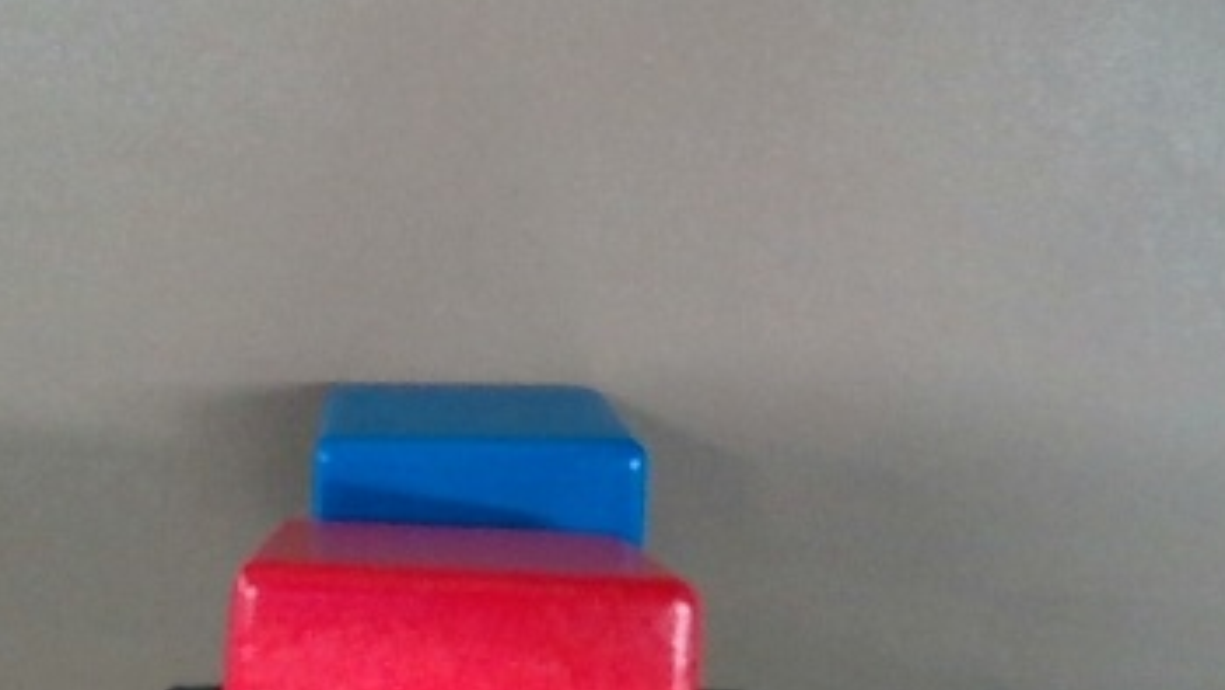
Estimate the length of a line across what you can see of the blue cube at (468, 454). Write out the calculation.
Physical size ≈ 4.9 cm
Edges: (317, 441), (648, 471)
Apparent size = √((648 - 317)² + (471 - 441)²) = 332 px
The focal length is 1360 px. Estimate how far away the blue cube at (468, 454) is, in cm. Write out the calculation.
Depth = focal length · physical size / apparent size = 1360 · 4.9 / 332 = 20.1 cm
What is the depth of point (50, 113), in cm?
23.3
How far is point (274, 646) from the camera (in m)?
0.146
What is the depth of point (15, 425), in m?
0.237
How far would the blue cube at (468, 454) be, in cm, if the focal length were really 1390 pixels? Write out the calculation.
Depth = focal length · physical size / apparent size = 1390 · 4.9 / 332 = 20.5 cm
